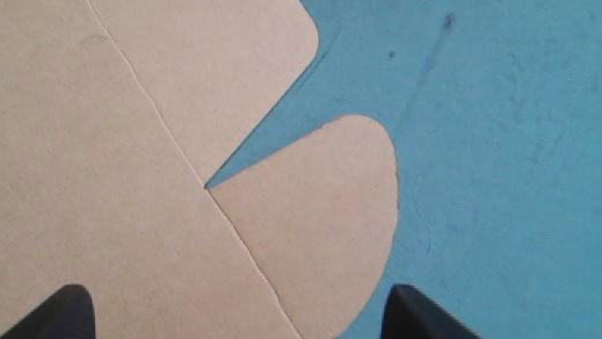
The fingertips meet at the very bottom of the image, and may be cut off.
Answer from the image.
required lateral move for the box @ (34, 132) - left
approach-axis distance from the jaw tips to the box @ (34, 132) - 7.3 inches
